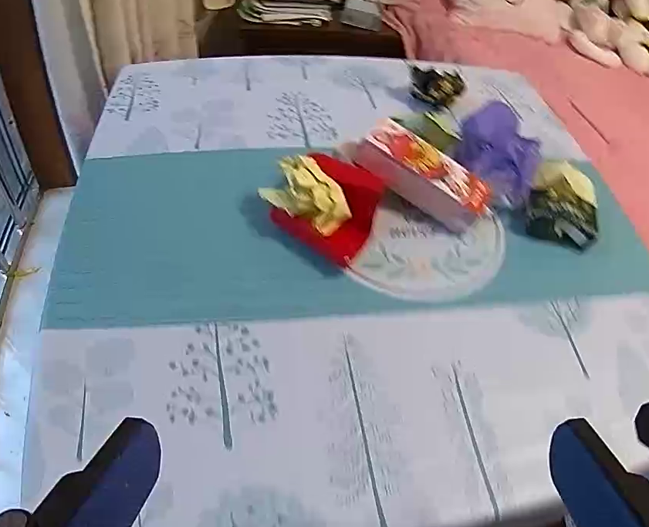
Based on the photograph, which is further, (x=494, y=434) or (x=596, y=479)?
(x=494, y=434)

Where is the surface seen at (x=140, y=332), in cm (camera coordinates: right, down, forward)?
(-15.2, 5.5, 36.8)

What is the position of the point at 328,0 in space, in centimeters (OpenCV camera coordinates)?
(0.3, -72.8, 117.3)

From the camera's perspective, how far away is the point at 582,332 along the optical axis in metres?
0.40

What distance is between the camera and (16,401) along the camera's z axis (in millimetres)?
647

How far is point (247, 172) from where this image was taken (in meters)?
0.50

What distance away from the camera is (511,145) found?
497 millimetres

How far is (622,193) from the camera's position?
0.79 m

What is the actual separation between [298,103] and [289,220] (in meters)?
0.24

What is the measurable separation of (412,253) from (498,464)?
209 mm

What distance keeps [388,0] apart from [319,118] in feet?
3.00

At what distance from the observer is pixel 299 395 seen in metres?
0.35

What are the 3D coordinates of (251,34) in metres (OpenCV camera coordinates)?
(-0.197, -0.610, 1.153)

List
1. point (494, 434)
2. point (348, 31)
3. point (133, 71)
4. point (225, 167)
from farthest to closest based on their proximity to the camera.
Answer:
point (348, 31)
point (133, 71)
point (225, 167)
point (494, 434)

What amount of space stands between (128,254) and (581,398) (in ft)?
1.41

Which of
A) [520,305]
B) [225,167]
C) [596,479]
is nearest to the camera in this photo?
[596,479]

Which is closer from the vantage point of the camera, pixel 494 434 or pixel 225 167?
pixel 494 434

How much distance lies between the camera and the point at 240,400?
1.115 ft

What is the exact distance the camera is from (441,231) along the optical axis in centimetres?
46.9

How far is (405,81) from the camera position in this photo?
0.66 metres

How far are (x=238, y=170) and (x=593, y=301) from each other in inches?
15.62

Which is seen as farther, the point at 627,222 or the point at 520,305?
the point at 627,222
